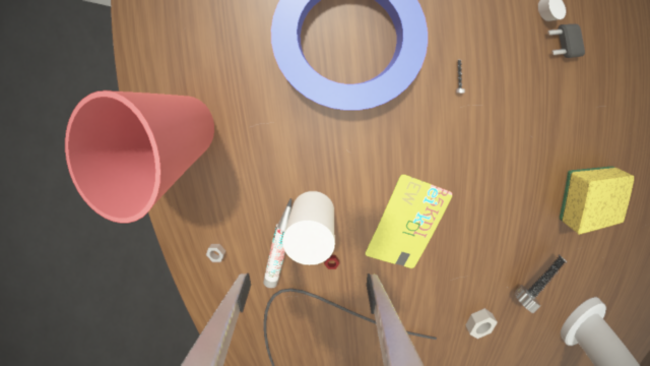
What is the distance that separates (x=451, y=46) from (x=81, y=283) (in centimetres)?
71.4

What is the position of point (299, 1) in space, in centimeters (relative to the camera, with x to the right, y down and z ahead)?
(-1.8, -12.8, 18.2)

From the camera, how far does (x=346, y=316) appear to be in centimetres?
30.4

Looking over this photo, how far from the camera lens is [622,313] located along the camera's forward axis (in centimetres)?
32.8

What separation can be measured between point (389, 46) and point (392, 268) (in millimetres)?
205

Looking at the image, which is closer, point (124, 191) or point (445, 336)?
point (124, 191)

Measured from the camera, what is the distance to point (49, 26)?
34.7 cm

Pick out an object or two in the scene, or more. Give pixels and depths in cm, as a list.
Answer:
- bolt (460, 78): 21.3 cm
- card (408, 222): 26.2 cm
- cup (126, 151): 19.1 cm
- nut (331, 265): 27.6 cm
- marker (277, 250): 26.1 cm
- cylinder (310, 229): 20.5 cm

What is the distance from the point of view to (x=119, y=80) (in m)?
0.22

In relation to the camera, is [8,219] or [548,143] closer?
[548,143]

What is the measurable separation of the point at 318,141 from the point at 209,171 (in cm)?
10.1

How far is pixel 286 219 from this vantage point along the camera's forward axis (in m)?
0.25

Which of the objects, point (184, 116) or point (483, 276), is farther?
point (483, 276)

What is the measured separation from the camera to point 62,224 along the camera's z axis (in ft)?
1.35

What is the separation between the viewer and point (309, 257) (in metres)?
0.21

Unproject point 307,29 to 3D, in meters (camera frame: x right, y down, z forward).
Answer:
(-0.014, -0.119, 0.210)

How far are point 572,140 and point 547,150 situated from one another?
3.7 cm

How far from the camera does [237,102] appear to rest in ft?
0.76
